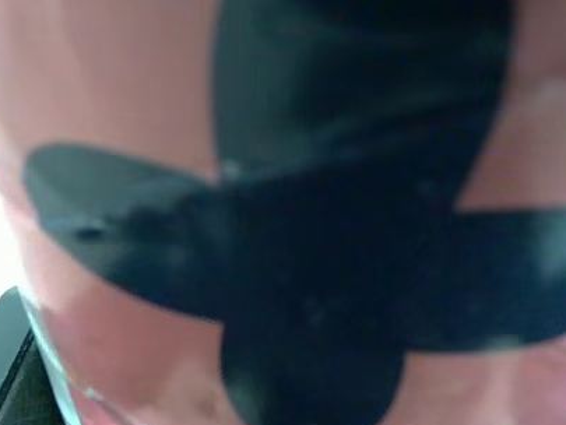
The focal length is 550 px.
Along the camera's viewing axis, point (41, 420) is 3 inches out.
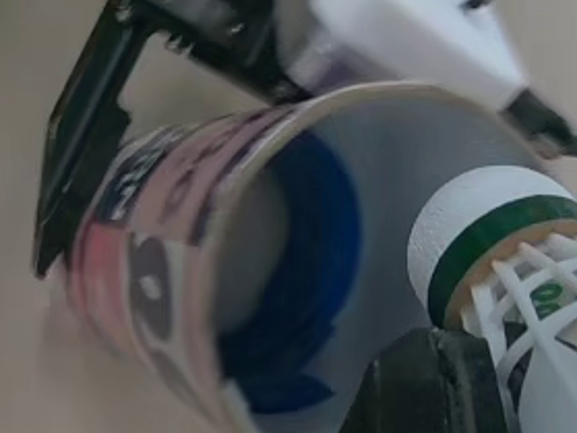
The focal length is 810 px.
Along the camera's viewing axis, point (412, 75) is 6 inches out.
